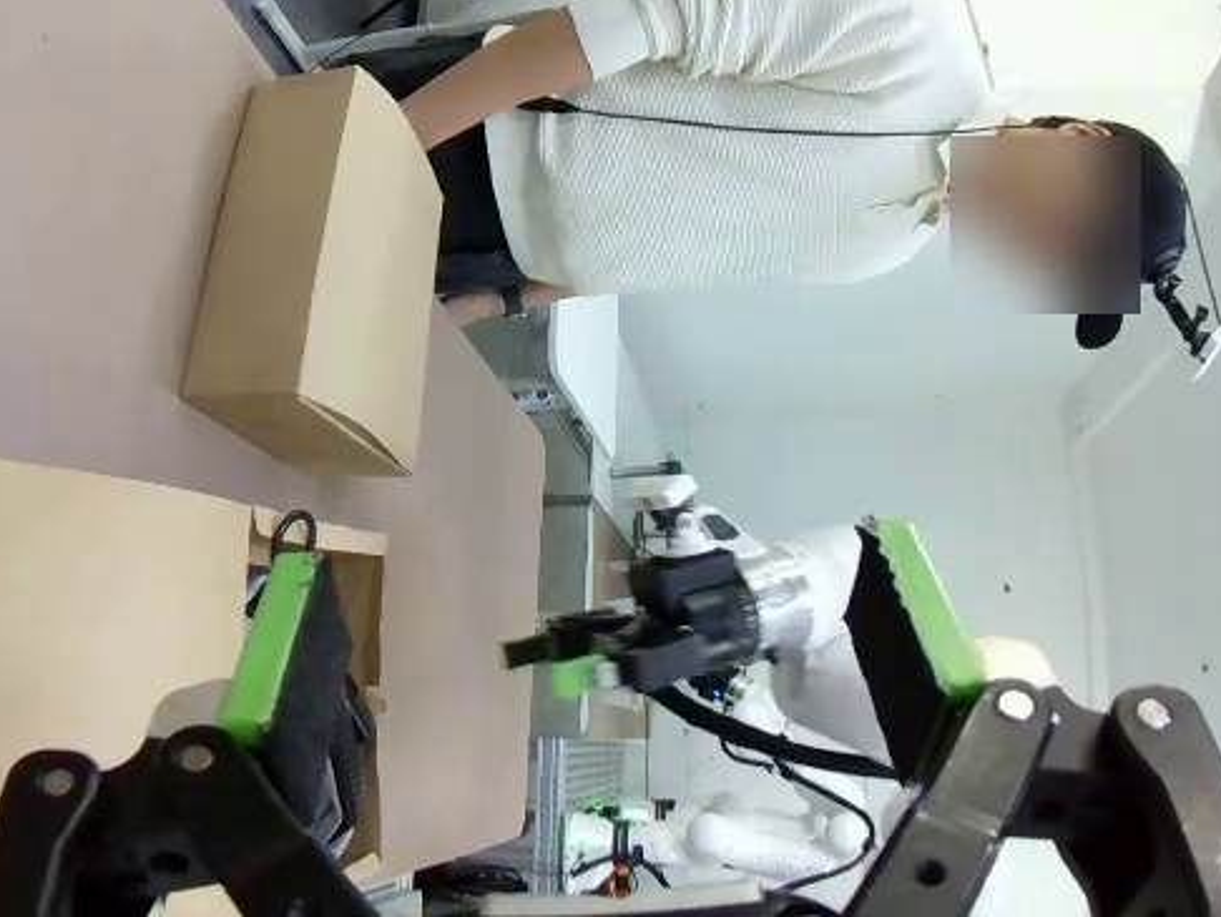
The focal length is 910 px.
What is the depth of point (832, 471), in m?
3.79
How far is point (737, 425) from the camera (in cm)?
400.0
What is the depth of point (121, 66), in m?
0.48
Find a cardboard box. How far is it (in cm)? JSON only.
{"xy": [310, 345], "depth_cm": 52.3}
